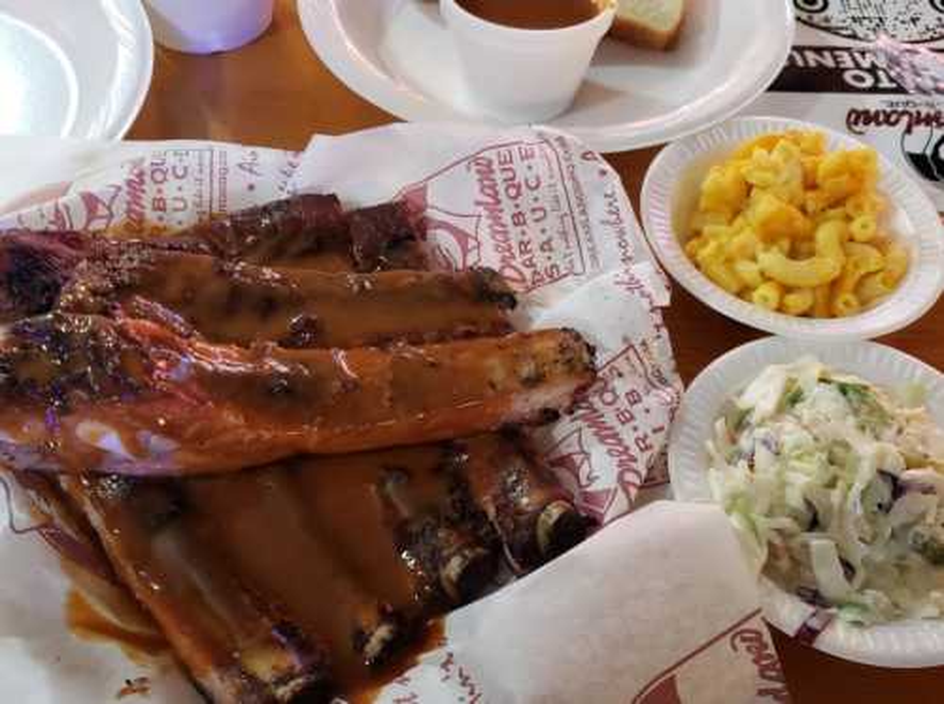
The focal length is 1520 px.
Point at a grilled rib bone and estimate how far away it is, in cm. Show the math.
Pixel: (289, 301)
Endpoints: (63, 289), (505, 312)
Apparent size = sqrt((505 - 63)**2 + (312 - 289)**2) = 443 px
Physical size ~ 14.5 cm
Depth = focal length * physical size / apparent size = 1520 * 14.5 / 443 = 49.8 cm
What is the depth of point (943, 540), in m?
0.483
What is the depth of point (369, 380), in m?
0.478
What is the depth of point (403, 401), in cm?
47.7
